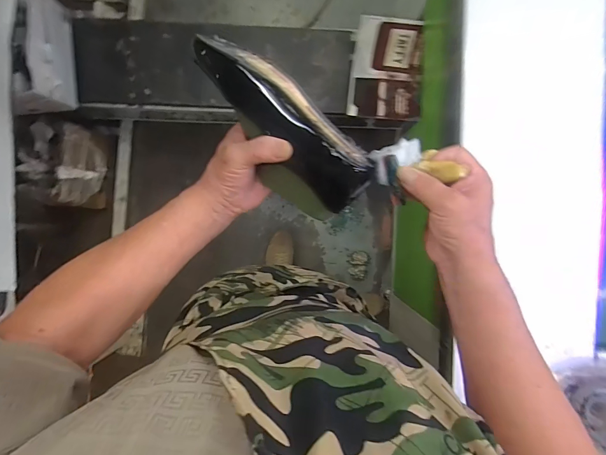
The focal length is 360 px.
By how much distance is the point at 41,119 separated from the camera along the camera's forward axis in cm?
118.9

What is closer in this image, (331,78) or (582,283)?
(582,283)

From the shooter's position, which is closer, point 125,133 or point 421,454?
point 421,454

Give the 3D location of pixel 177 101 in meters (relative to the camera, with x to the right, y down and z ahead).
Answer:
(-0.399, -0.399, 1.144)

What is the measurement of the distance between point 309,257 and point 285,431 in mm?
1286

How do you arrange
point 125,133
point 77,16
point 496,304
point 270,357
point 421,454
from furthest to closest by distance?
point 125,133
point 77,16
point 496,304
point 270,357
point 421,454

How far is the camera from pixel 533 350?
338 mm

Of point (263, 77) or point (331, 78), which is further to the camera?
point (331, 78)

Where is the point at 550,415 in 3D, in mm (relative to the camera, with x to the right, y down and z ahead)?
(219, 167, 320)

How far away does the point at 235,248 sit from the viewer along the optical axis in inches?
55.51

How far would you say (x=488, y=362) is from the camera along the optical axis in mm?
338

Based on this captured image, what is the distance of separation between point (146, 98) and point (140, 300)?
961mm

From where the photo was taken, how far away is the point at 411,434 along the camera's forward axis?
222 millimetres

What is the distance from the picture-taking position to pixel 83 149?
4.057 ft

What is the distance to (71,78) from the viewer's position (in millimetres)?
1078

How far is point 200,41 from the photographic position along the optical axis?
1.246 ft

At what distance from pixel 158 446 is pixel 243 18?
65.89 inches

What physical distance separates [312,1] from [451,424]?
163.1 centimetres

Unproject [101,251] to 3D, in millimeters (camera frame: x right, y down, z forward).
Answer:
(-202, 24, 361)

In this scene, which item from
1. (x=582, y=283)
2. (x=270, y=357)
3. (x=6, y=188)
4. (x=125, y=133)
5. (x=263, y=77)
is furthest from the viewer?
(x=125, y=133)

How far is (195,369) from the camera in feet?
0.756

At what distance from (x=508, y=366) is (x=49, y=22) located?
1.331m

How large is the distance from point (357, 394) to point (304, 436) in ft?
0.197
